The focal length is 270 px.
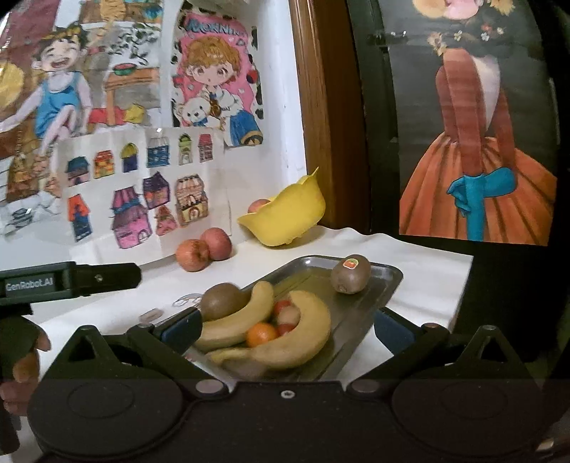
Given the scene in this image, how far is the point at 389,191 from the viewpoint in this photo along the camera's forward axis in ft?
2.662

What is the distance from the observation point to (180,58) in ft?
1.421

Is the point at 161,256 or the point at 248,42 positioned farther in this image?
the point at 248,42

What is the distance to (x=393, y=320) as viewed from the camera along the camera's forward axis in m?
0.113

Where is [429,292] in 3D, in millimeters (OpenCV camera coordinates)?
(212, 71, 356)

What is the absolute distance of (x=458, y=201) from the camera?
0.714 metres

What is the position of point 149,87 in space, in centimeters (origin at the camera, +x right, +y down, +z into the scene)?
(-27.2, -31.0, 40.6)

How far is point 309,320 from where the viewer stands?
0.934 feet

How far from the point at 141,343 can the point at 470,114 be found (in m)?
0.911

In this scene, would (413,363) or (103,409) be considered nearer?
(103,409)

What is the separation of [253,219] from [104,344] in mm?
473

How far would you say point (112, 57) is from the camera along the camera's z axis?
32.4 centimetres

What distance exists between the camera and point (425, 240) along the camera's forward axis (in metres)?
0.812

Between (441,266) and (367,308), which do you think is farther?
(441,266)

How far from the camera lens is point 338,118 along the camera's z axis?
2.156 feet

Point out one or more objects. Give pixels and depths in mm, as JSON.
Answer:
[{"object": "metal tray", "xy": [387, 276], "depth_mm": 401}, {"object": "banana", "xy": [303, 342], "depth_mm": 255}, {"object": "kiwi", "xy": [221, 301], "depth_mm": 309}]

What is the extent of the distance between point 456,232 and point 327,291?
0.618m

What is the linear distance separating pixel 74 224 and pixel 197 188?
270 millimetres
